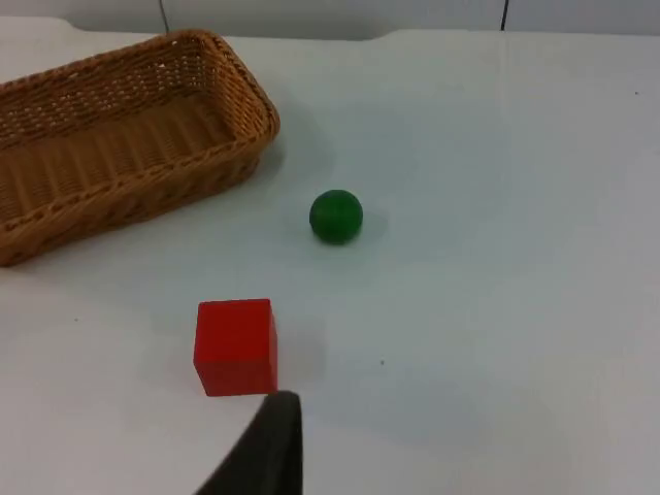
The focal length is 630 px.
Would someone who claims the basket seen at [127, 134] lies right of the image centre be mistaken?
A: no
B: yes
B
Turn the picture a quarter turn counterclockwise: would the red cube seen at [234, 360] be below or above the green ball?
A: below
B: above
A
If this image loads line by line from the bottom up, which of the red cube seen at [234, 360] or the green ball appears on screen first?
A: the green ball
B: the red cube
B
For someone opposite the camera, to bring the green ball closer to the red cube seen at [234, 360], should I say move it to your right or left?
A: right
B: left
A
In top-left-origin pixel coordinates, is the y of the red cube seen at [234, 360] minus the y of the green ball positive or negative?
A: positive
B: negative
A
